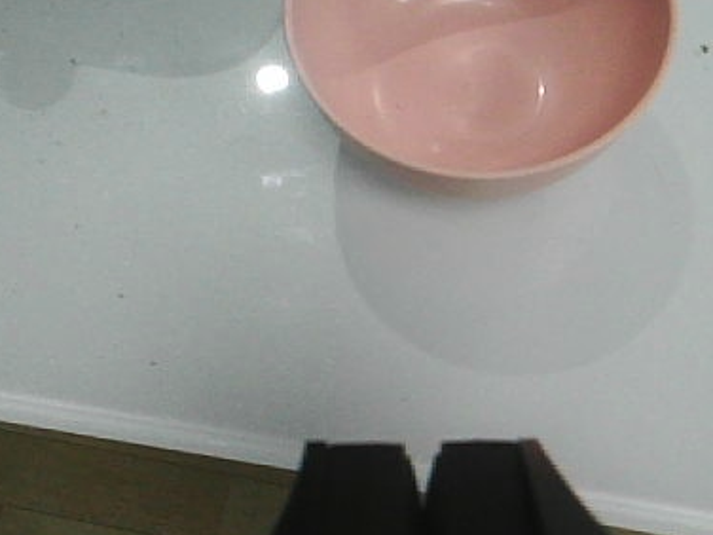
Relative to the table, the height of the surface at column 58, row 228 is 0.0 centimetres.
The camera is 32.1 centimetres above the table.
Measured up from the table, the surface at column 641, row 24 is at 3.4 centimetres.
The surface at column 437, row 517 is 22.2 centimetres above the table.
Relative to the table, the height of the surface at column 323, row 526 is 22.8 centimetres.
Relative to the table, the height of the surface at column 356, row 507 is 22.5 centimetres.
